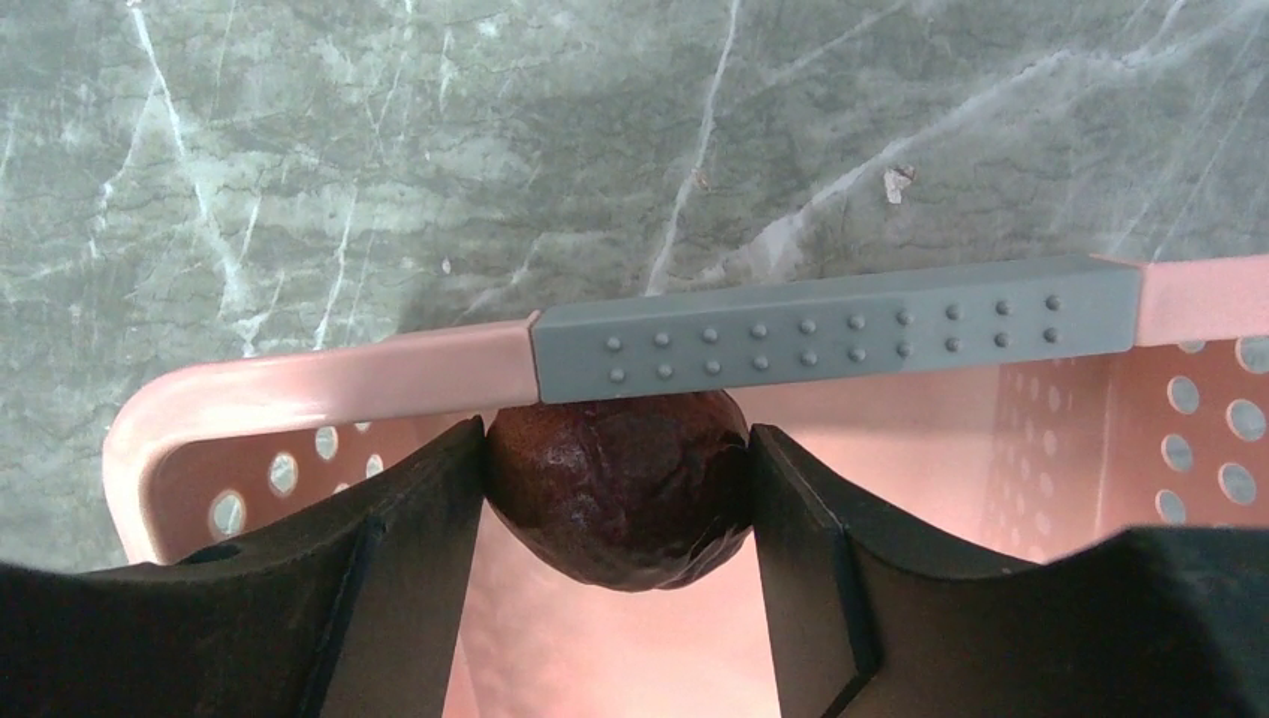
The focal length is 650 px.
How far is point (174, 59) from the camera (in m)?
0.153
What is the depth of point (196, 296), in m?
0.169
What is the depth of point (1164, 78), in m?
0.154
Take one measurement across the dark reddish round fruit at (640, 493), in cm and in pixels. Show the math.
Actual size ≈ 5.4 cm
Edge pixels: (491, 504), (747, 486)
Apparent size = √((747 - 491)² + (504 - 486)²) = 257 px
